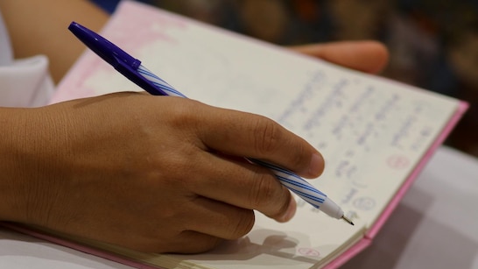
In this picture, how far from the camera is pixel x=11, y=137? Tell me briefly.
Maybe 39.3 cm.
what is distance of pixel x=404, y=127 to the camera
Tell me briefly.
Depth: 49.1 cm.
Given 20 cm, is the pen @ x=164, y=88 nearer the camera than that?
nope
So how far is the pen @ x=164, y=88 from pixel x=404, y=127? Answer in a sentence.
It comes to 14.5 cm.
